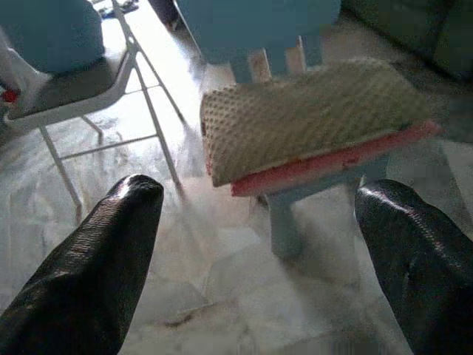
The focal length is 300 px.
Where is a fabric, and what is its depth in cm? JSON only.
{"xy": [263, 126], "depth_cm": 57.5}
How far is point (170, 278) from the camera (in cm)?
87.1
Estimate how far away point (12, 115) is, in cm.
84.9
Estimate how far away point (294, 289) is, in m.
0.79
